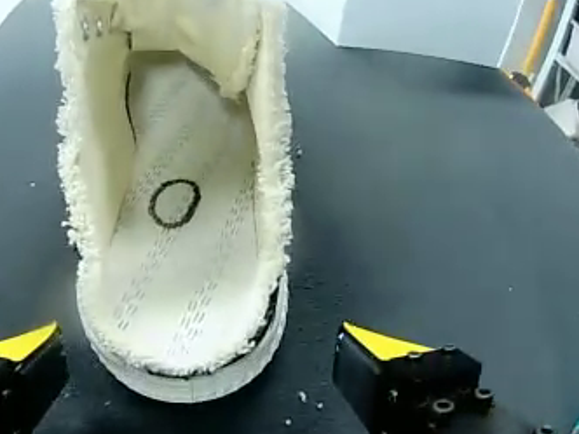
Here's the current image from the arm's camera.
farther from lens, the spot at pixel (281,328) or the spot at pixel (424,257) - The spot at pixel (424,257)
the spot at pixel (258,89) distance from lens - 12.2 centimetres
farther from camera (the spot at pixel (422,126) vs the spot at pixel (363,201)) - The spot at pixel (422,126)
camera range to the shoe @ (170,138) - 19.4 centimetres
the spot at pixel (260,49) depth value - 12.3 centimetres
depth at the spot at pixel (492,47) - 42.2 centimetres
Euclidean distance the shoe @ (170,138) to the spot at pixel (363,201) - 11.5 centimetres
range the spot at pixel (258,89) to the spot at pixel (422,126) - 20.0 centimetres
